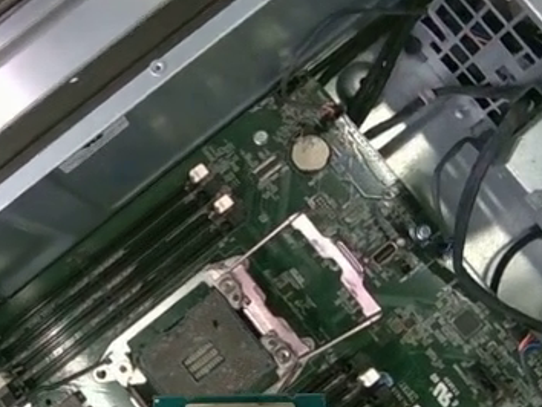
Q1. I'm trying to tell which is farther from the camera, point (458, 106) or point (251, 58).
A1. Point (458, 106).

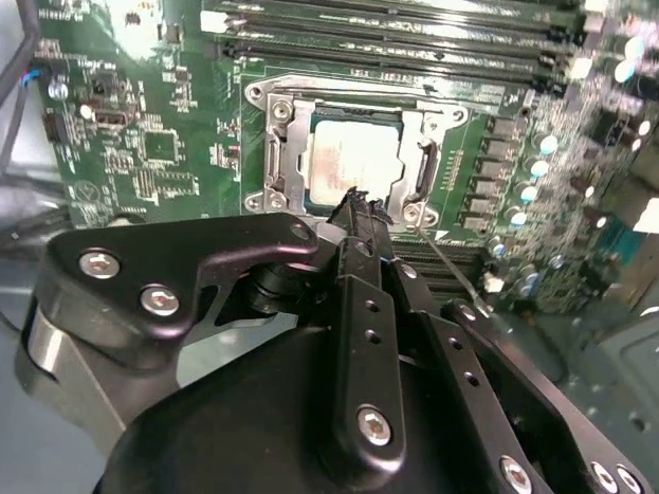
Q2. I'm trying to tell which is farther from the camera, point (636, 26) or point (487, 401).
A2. Point (636, 26).

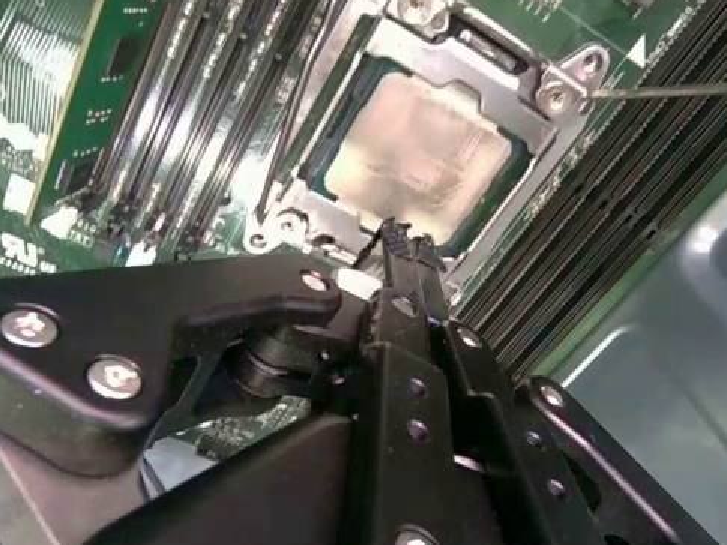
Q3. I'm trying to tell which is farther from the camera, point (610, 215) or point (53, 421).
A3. Point (610, 215).

